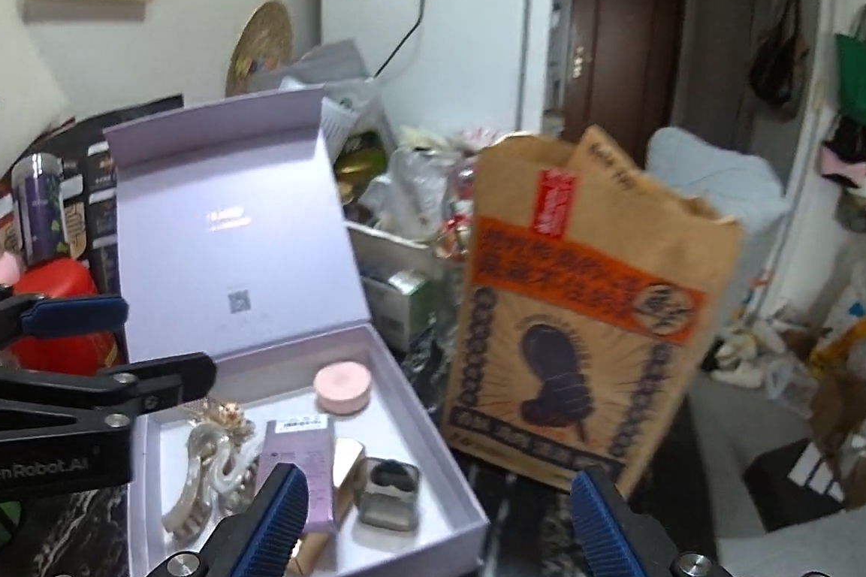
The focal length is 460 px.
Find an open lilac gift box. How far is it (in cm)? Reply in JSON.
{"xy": [426, 546], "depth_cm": 24.6}
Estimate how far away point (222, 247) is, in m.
0.382
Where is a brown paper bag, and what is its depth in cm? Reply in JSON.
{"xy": [589, 314], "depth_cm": 26.0}
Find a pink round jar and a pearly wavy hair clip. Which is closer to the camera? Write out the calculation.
Pink round jar: pixel (341, 388), depth ≈ 39.4 cm
Pearly wavy hair clip: pixel (205, 483), depth ≈ 29.9 cm
Compare the depths: 29.9 < 39.4
Closer to the camera: pearly wavy hair clip
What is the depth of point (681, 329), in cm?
23.6
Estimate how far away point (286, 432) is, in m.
0.306
